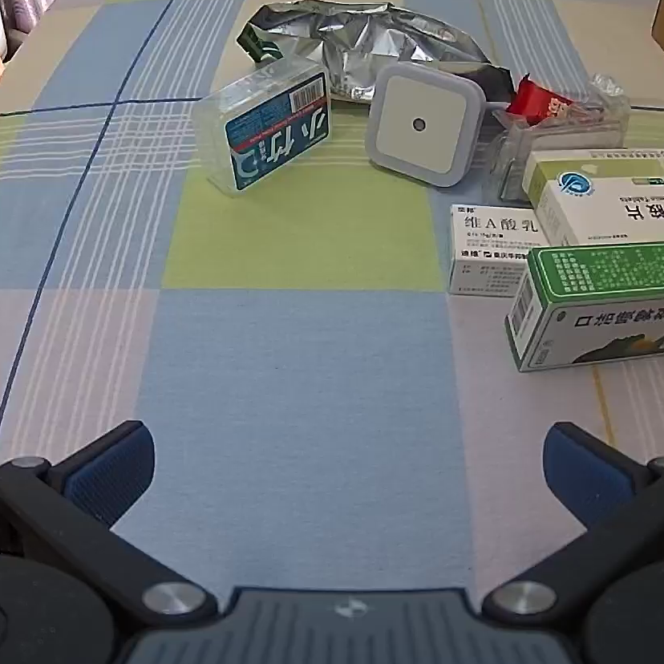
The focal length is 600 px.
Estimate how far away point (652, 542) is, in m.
0.069
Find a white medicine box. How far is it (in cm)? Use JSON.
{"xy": [643, 201], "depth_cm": 27.2}
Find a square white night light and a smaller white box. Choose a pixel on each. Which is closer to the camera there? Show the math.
Square white night light: at (424, 123), depth: about 33.2 cm
Smaller white box: at (491, 249), depth: about 28.5 cm
Compare the depths: 28.5 < 33.2
Closer to the camera: smaller white box
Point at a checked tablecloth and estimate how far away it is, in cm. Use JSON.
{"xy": [242, 350], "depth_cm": 28.1}
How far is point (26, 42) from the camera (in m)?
0.466
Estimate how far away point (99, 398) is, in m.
0.263
